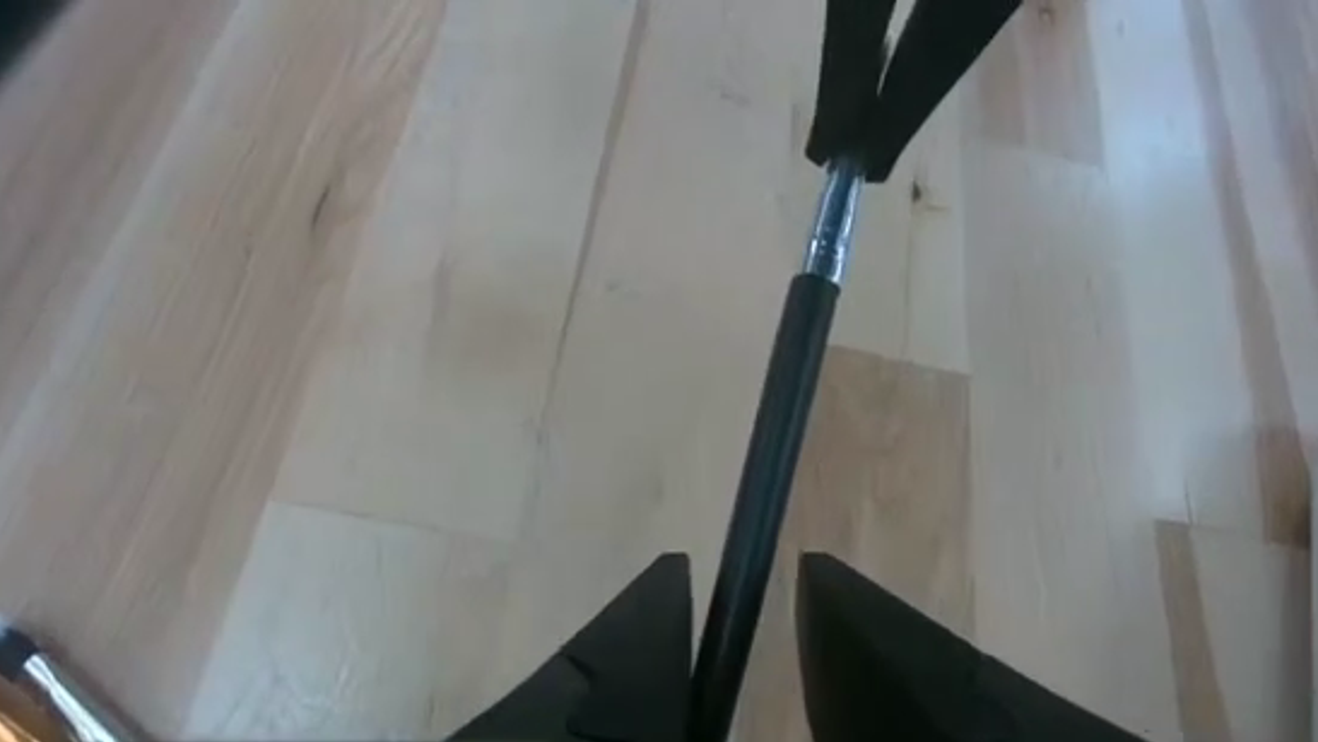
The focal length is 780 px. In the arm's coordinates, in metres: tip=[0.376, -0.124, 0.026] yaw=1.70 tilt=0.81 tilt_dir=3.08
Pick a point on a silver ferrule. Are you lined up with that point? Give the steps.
Silver ferrule: at (830, 251)
Going straight down, the gripper lands at: (759, 577)
Offset right in the picture ≈ 0.010 m
Offset up in the picture ≈ 0.048 m
Picture right, in the arm's axes = (cos(yaw), sin(yaw)) = (cos(1.70), sin(1.70)) = (-0.129, 0.992)
Picture up, in the arm's axes = (-sin(yaw), cos(yaw)) = (-0.992, -0.129)
Move = offset right × picture right + offset up × picture up = 0.010 × (-0.129, 0.992) + 0.048 × (-0.992, -0.129) = (-0.049, 0.004) m
Goal = tip + move = (0.376, -0.124) + (-0.049, 0.004) = (0.327, -0.120) m
Length of the move = √((-0.049)² + 0.004²) = 0.049 m
Lined up (within 0.02 m)? 0.049 ≥ 0.02, so no
